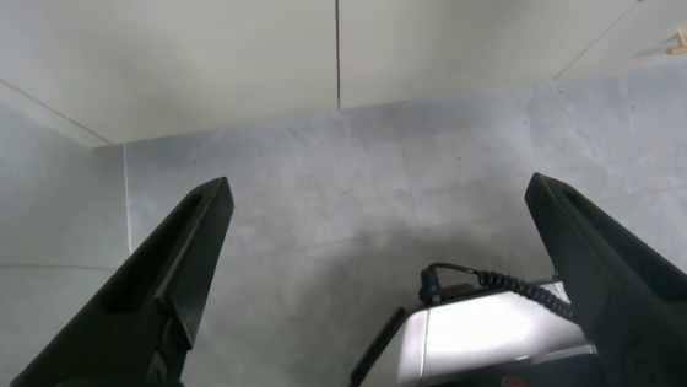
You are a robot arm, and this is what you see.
Find the distance between pixel (426, 63) and the camera. Answer in millimeters.
602
Find the distance between the grey floor at (367, 214) and the camera. Answer in millimeters.
775
Find the distance between pixel (594, 44) and the camera. Answer in millimeters.
639
Find the distance between pixel (128, 188) and the camera. Answer in millimeters.
765
Find the distance between pixel (269, 295) and the camera. Answer in millimeters.
738
Find the distance between pixel (460, 250) and the camera. Answer in millimeters.
759
What distance is pixel (107, 46) from the camera at? Answer in millimeters.
428
Determine the distance from the grey floor at (367, 214) to pixel (128, 188). Answer in millimeters.
459
